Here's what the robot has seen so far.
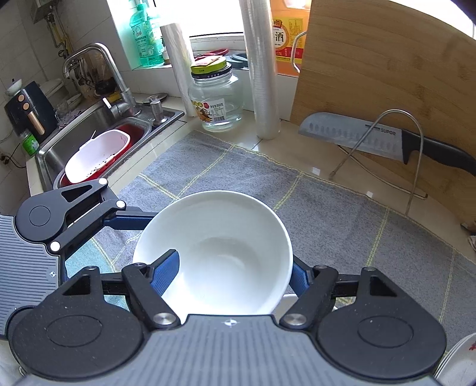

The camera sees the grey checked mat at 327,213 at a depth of 291 mm.
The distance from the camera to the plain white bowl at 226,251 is 153 mm.
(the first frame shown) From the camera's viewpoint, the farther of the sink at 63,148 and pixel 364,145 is the sink at 63,148.
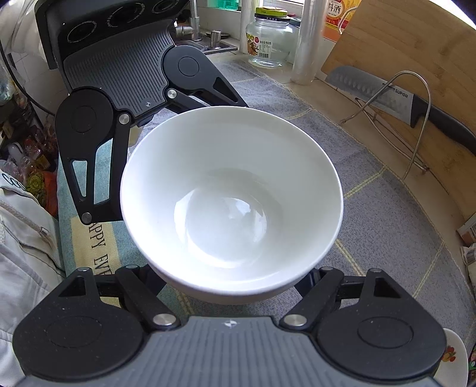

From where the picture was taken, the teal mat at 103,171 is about 247 mm away.
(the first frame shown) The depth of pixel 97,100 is 843 mm.
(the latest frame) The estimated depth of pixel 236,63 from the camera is 443 mm.
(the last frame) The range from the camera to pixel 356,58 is 264 mm.
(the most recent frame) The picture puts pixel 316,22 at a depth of 281 mm.
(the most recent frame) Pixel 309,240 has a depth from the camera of 99 mm.
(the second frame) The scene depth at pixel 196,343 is 46 mm.
